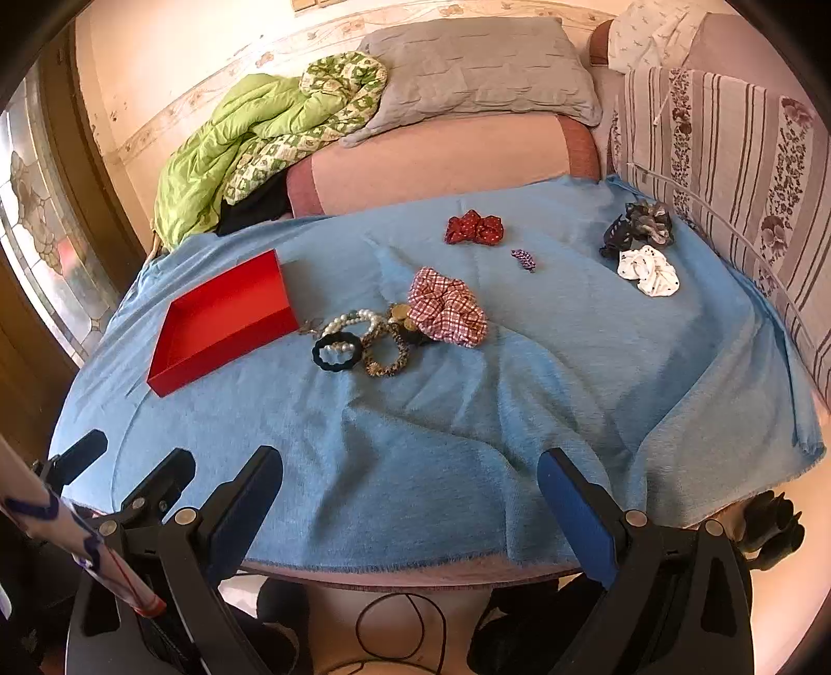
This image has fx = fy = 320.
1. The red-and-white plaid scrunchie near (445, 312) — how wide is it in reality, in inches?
The real-world width of the red-and-white plaid scrunchie near (445, 312) is close to 3.4 inches.
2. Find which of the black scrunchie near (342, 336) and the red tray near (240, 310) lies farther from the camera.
Of the black scrunchie near (342, 336) and the red tray near (240, 310), the one farther from the camera is the red tray.
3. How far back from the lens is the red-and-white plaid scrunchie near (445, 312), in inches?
Relative to the camera, the red-and-white plaid scrunchie near (445, 312) sits at a depth of 11.7 inches.
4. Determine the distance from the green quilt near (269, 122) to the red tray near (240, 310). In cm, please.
The actual distance between the green quilt near (269, 122) and the red tray near (240, 310) is close to 57.9 centimetres.
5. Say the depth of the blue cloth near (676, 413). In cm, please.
The distance from the camera to the blue cloth near (676, 413) is 17.8 centimetres.
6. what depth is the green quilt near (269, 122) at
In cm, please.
The estimated depth of the green quilt near (269, 122) from the camera is 61.4 centimetres.
